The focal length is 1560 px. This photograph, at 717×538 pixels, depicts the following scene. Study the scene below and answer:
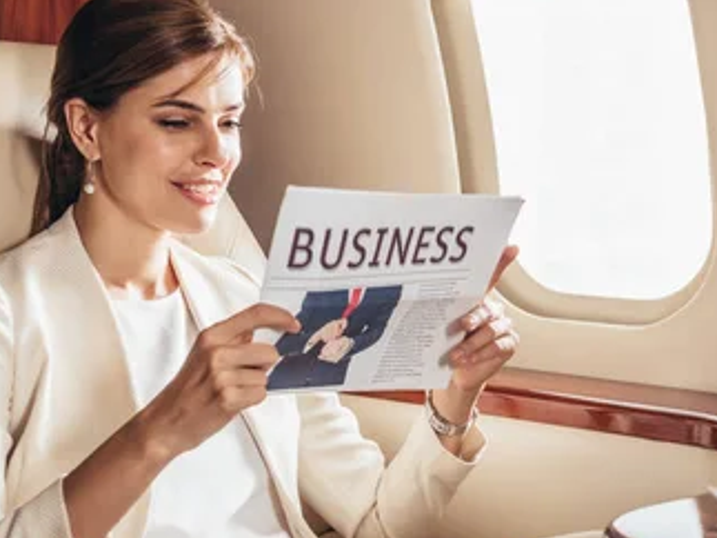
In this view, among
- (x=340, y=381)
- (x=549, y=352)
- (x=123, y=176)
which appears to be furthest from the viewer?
(x=549, y=352)

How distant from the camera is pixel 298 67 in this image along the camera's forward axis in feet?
8.65

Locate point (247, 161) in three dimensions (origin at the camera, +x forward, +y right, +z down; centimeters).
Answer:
(279, -20, -19)

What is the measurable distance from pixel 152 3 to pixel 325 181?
87 centimetres

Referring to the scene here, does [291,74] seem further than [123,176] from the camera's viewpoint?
Yes

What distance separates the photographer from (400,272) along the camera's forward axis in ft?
4.94

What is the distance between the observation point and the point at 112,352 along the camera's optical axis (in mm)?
1803

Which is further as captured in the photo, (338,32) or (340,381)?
(338,32)

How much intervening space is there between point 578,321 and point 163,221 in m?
0.81

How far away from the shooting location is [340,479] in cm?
205

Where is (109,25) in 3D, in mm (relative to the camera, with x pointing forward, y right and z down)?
(1855, -290, -285)

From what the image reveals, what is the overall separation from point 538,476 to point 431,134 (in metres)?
0.63

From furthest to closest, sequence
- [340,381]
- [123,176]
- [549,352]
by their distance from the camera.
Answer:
[549,352] > [123,176] > [340,381]

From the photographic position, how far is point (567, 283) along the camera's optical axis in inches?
101

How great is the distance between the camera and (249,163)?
2.78m

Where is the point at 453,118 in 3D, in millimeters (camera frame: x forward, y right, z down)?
(2521, 155, -243)

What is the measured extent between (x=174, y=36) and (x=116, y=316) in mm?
335

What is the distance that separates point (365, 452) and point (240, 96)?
51cm

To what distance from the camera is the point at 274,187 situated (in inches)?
109

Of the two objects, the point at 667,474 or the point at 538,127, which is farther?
the point at 538,127

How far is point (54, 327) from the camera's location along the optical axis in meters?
1.79

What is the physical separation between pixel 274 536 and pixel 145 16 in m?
0.64

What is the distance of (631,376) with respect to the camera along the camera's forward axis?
91.7 inches
